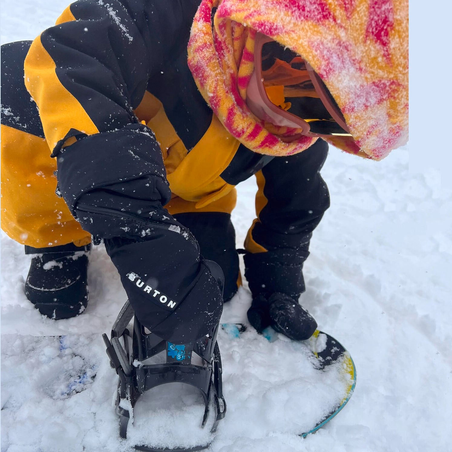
the snowboard boot at (58, 280) grip opening - 8.5cm
measured distance the black ski glove at (281, 316) to the snowboard at (319, 361) - 8.1cm
the goggle lens camera depth - 69.0cm
